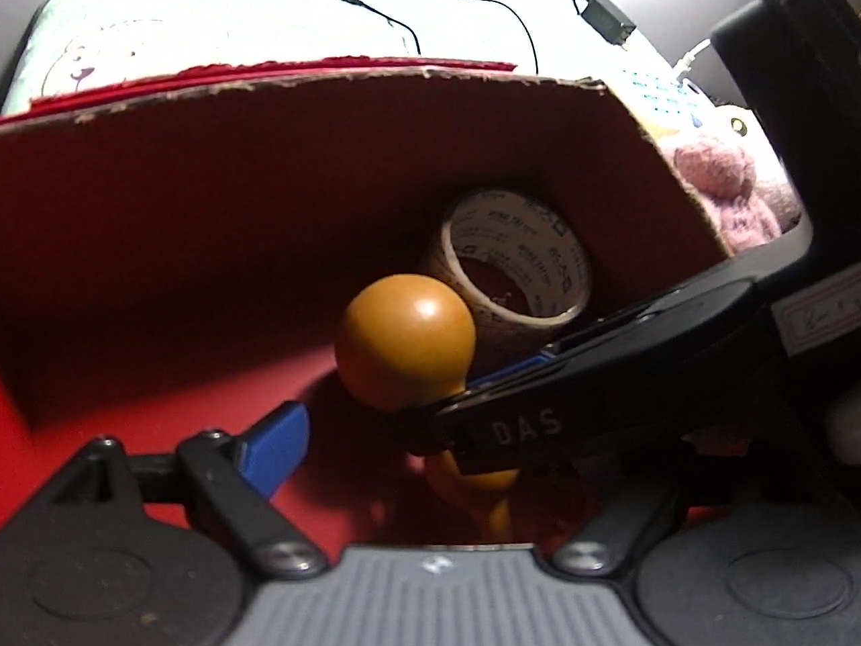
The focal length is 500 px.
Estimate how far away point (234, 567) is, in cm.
5.6
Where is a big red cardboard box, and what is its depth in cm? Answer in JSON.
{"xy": [143, 264], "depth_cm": 18.1}
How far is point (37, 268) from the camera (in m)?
0.149
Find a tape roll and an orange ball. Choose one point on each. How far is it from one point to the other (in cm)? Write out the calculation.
Tape roll: at (509, 232), depth ≈ 27.6 cm
Orange ball: at (404, 338), depth ≈ 17.8 cm
Offset across the image ≈ 7.1 cm
Depth offset = 27.6 - 17.8 = 9.8 cm
Total distance = sqrt(offset across the image^2 + depth offset^2) = sqrt(7.1^2 + 9.8^2) = 12.1 cm
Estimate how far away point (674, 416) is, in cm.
10.0
